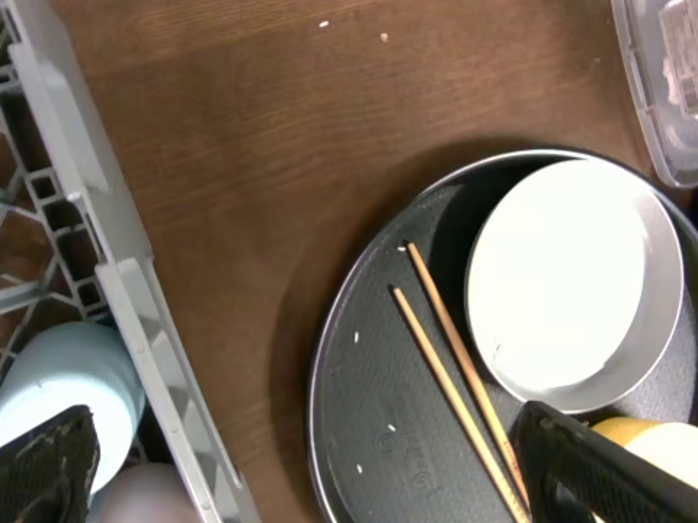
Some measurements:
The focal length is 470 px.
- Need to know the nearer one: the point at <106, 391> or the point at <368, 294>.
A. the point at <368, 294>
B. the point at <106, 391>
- B
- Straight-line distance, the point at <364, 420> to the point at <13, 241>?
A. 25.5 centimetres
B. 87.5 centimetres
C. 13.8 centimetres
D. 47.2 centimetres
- A
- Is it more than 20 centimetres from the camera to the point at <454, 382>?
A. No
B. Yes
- B
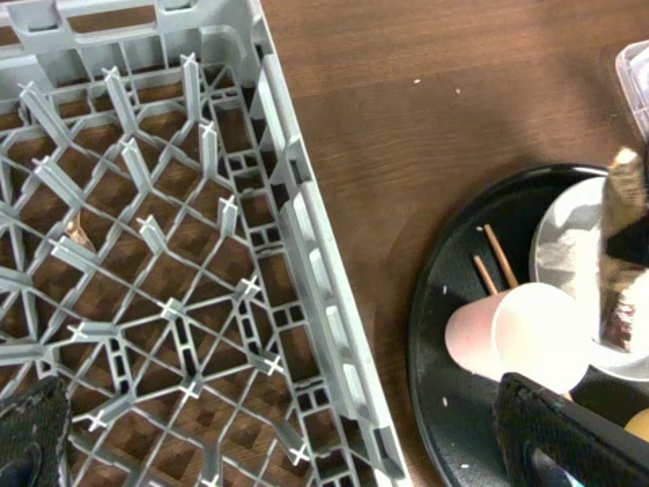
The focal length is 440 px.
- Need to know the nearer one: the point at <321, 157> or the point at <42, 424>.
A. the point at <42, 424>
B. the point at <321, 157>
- A
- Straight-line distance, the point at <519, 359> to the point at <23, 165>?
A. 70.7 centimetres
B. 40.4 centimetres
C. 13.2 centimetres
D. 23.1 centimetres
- B
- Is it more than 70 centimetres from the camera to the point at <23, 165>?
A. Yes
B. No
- B
